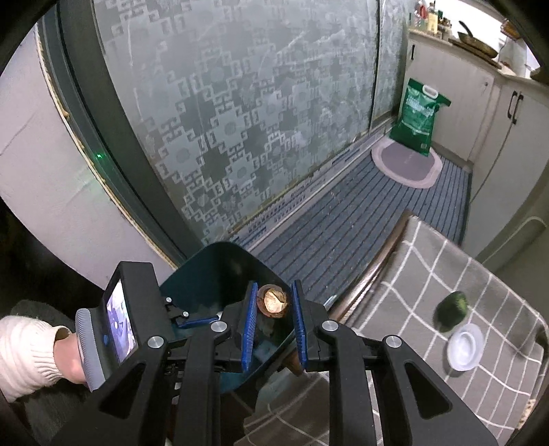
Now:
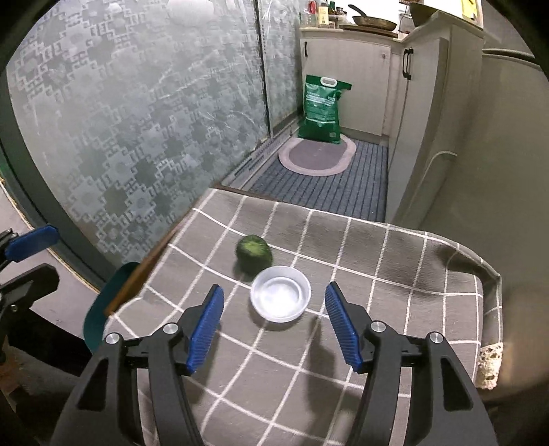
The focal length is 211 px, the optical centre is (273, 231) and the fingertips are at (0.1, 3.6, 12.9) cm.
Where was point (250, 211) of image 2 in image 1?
[448, 258]
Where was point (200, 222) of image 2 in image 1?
[412, 260]
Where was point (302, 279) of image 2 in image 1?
[478, 337]
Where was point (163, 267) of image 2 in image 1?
[377, 310]
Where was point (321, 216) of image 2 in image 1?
[495, 282]
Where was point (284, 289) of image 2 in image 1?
[464, 343]
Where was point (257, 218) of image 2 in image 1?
[452, 267]
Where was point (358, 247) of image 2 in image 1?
[504, 312]
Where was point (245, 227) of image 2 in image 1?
[443, 275]
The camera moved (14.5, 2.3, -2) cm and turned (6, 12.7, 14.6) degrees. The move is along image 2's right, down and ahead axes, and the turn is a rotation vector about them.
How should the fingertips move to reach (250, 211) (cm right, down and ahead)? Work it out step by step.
Match in image 1: (448, 258)
Lens distortion: too large to triangulate
Depth ≈ 18.7 cm
Right of the camera = (x − centre x) × depth / focal length = (250 − 273) × 18.7 / 211 = -2.0 cm
Down from the camera = (y − centre y) × depth / focal length = (211 − 231) × 18.7 / 211 = -1.8 cm
Offset = (right, down, depth) − fingertips = (-2.0, -1.8, 18.7) − (0.1, 3.6, 12.9) = (-2.1, -5.4, 5.8) cm
Between the fingers? no
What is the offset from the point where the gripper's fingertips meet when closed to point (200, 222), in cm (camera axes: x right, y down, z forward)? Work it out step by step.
Match in image 1: (412, 260)
Lens distortion: too large to triangulate
Depth ≈ 17.7 cm
Right of the camera ≈ -6.4 cm
Down from the camera ≈ -0.8 cm
Offset = (right, down, depth) − fingertips = (-6.4, -0.8, 17.7) − (0.1, 3.6, 12.9) = (-6.5, -4.4, 4.8) cm
Between the fingers? no
